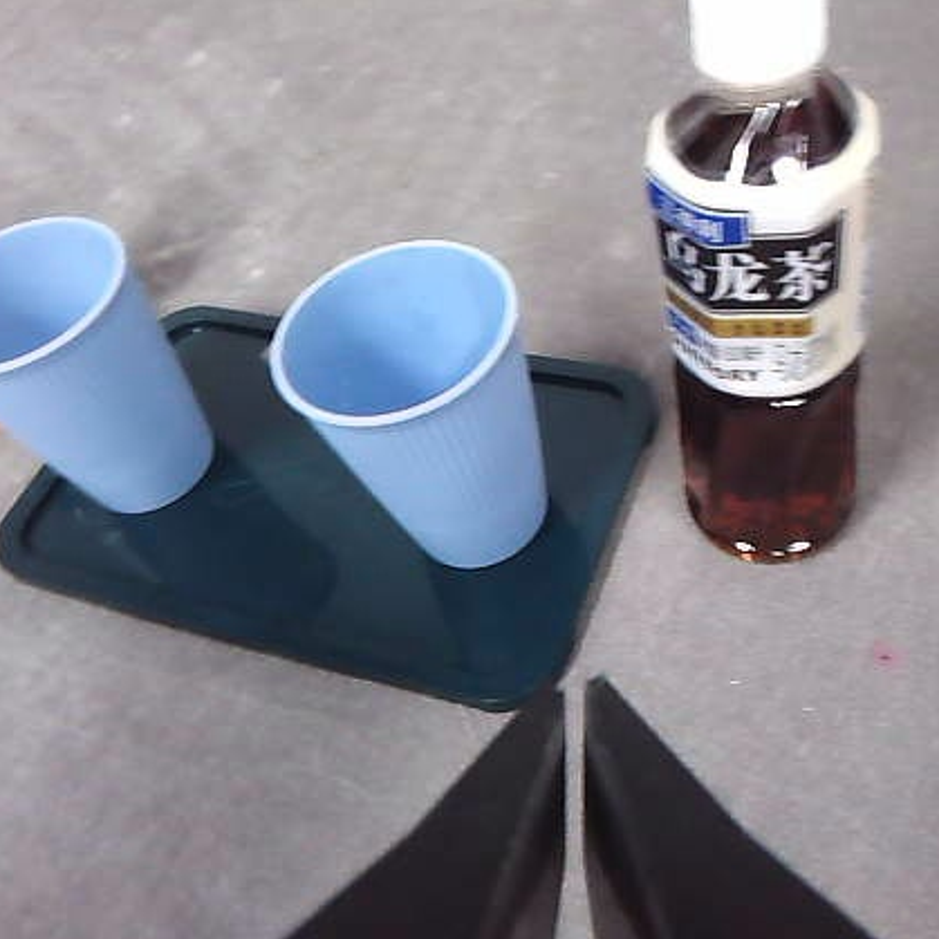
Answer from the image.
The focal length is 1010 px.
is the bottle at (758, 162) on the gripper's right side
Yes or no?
yes

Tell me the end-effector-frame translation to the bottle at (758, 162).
4.7 cm right / 5.3 cm up / 16.2 cm forward

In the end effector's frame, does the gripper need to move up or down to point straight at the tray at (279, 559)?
down

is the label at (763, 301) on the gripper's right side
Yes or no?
yes

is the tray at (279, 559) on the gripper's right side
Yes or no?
no

